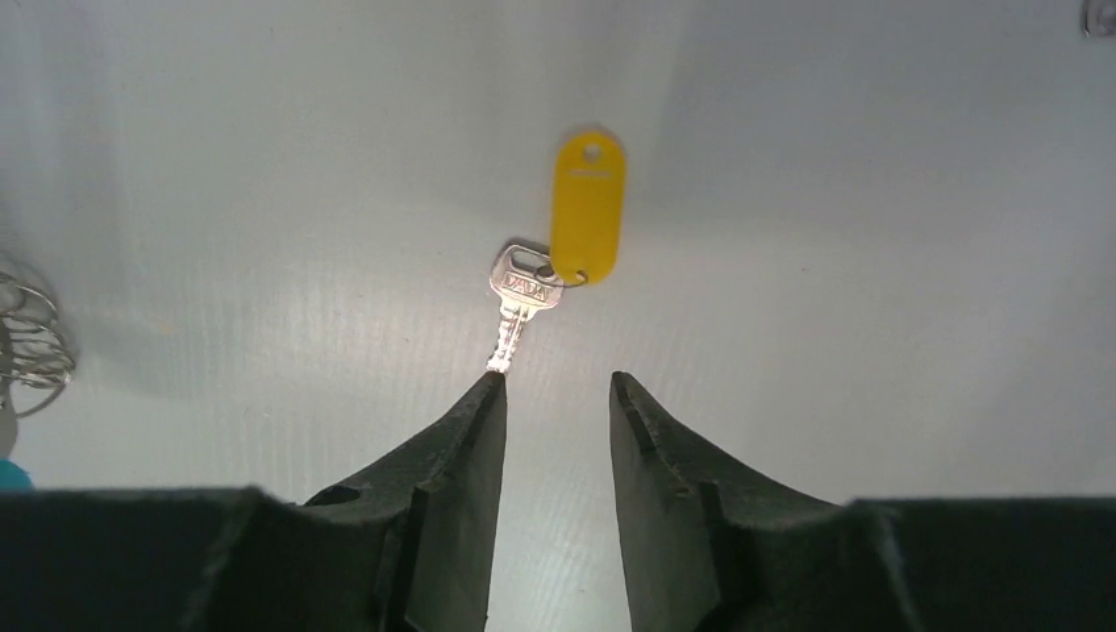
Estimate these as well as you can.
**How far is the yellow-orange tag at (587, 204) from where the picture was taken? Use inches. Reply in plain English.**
The camera is separated from the yellow-orange tag at (587, 204) by 7.2 in.

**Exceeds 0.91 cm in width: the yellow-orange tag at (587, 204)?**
yes

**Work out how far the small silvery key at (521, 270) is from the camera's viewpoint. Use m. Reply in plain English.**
The small silvery key at (521, 270) lies at roughly 0.192 m from the camera.

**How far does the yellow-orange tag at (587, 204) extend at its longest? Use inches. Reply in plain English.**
The maximum extent of the yellow-orange tag at (587, 204) is roughly 2.0 in.

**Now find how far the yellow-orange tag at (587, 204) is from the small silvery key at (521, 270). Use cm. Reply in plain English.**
The distance of the small silvery key at (521, 270) from the yellow-orange tag at (587, 204) is about 3.1 cm.

